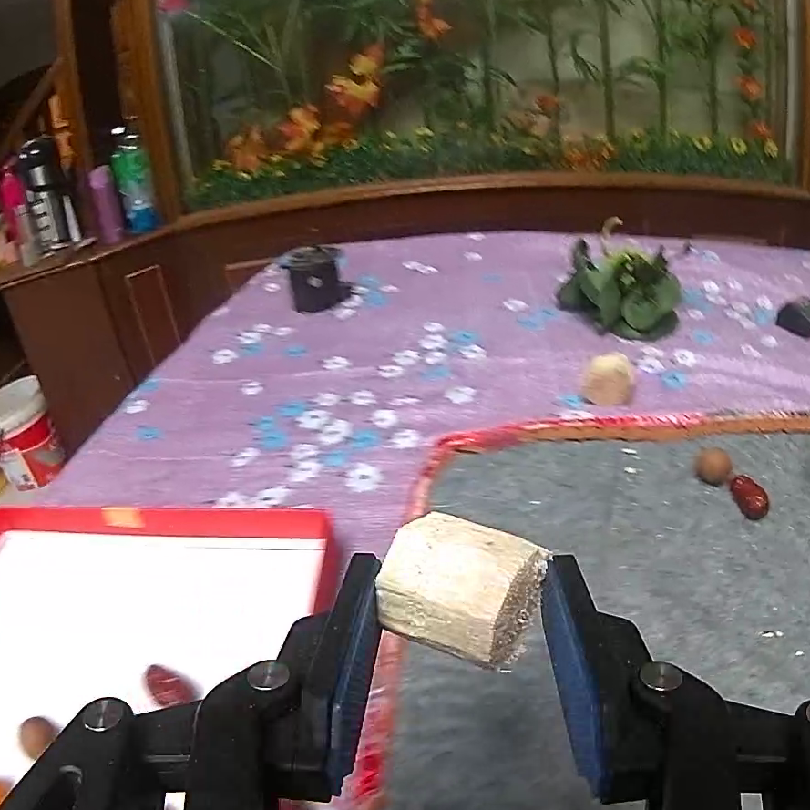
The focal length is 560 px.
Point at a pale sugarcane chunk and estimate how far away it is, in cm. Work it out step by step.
Location: (455, 582)
Endpoints: (436, 647), (481, 526)
Size in the image = sqrt((481 - 436)^2 + (647 - 526)^2) = 129 px
Physical size: about 2.6 cm
Depth = focal length * physical size / size in the image = 560 * 2.6 / 129 = 11.3 cm
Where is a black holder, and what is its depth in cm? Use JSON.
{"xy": [318, 286], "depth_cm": 59.5}
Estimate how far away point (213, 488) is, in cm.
36.4
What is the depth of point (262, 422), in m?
0.429
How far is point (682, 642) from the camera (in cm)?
23.7
